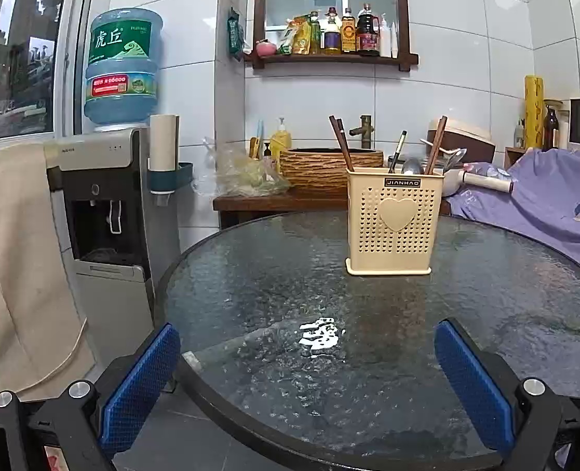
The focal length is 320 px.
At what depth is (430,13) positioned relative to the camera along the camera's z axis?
113.5 cm

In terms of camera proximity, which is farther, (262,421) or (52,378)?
(52,378)

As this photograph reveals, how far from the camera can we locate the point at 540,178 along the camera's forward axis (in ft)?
3.094

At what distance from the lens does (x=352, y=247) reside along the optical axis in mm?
466

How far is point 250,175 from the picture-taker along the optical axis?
1.088m

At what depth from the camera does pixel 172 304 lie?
0.400 meters

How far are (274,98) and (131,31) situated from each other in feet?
2.447

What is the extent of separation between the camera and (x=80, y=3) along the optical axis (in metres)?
0.754

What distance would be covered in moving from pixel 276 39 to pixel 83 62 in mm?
858

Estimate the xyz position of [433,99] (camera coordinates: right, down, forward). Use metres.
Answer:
(0.660, -0.632, 1.273)

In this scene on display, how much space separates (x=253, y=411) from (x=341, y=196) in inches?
34.32

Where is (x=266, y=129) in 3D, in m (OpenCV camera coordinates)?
(-0.111, -0.484, 1.404)

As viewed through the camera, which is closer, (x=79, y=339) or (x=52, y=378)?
(x=52, y=378)

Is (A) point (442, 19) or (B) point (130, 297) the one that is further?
(A) point (442, 19)

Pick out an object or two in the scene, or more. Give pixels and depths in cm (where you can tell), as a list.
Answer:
- round dark glass table (256, 296)
- water dispenser (111, 203)
- cream perforated utensil holder (391, 221): 44.2 cm
- metal spoon (411, 165)
- woven basin (320, 164): 100.9 cm

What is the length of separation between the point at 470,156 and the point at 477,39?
67.0 centimetres

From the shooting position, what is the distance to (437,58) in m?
1.206

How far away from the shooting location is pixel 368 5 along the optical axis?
43.31 inches
